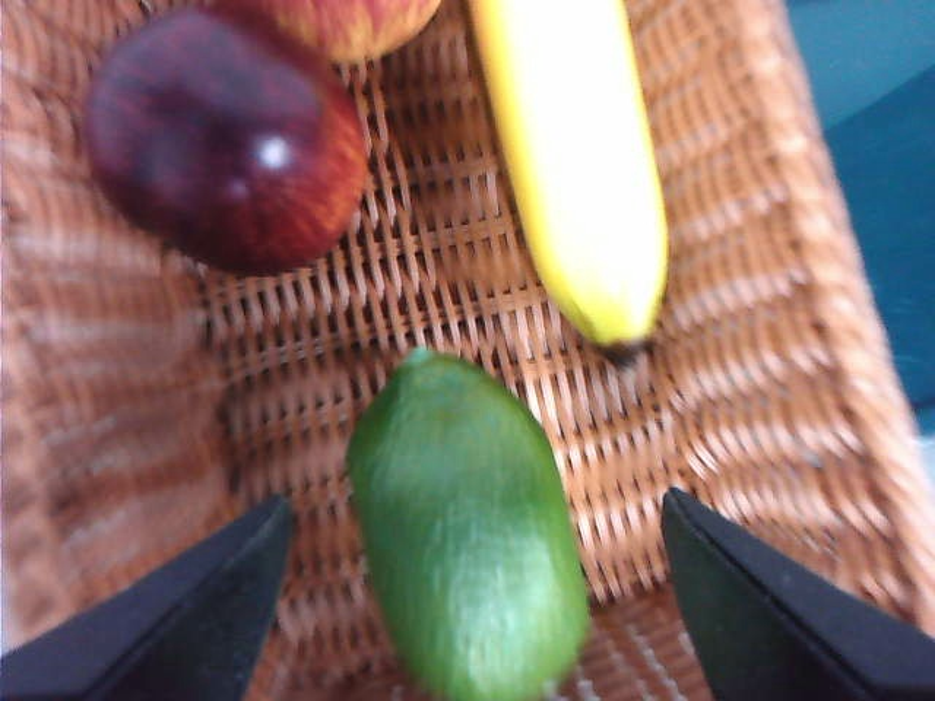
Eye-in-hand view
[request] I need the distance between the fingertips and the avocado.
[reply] About 2.2 cm
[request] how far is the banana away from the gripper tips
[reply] About 10.0 cm
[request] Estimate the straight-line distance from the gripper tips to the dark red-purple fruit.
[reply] About 9.9 cm
